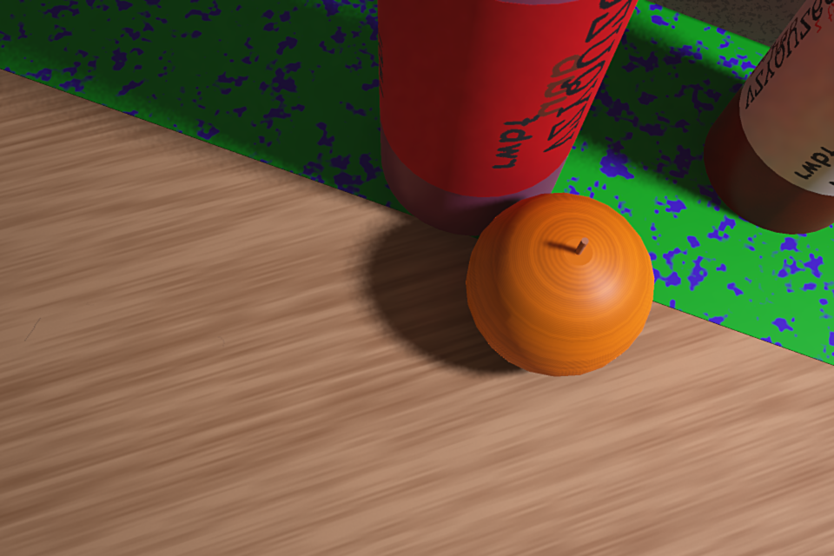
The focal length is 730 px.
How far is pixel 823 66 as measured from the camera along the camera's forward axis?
0.27m

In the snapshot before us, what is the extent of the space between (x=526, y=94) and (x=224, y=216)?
16.7 cm

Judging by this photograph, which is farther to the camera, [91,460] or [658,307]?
[658,307]

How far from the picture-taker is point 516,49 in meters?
0.22

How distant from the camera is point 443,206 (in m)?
0.32

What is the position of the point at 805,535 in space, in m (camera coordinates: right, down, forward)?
(0.161, 0.107, 0.302)

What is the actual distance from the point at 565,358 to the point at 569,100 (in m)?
0.09

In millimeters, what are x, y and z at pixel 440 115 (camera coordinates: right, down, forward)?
(8, -58, 258)

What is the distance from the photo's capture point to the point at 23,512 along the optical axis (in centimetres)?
29.5

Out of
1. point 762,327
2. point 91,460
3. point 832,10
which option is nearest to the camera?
point 832,10

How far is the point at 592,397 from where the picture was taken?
1.048 feet

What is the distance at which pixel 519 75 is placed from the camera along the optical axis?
0.23 m

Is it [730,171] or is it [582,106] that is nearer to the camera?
[582,106]

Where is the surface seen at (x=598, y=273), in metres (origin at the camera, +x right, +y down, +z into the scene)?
(0.066, -0.002, 0.266)

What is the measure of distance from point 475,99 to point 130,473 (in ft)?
0.67

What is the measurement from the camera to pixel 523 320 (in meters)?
0.27

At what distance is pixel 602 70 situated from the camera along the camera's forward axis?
25.3 centimetres

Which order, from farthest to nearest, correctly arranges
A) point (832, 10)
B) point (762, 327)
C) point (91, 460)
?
point (762, 327) > point (91, 460) > point (832, 10)

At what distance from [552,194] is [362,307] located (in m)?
0.10

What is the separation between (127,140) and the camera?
356 millimetres

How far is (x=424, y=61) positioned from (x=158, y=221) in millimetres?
167

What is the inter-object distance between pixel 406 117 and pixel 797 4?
0.22 m

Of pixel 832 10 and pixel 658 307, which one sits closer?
pixel 832 10
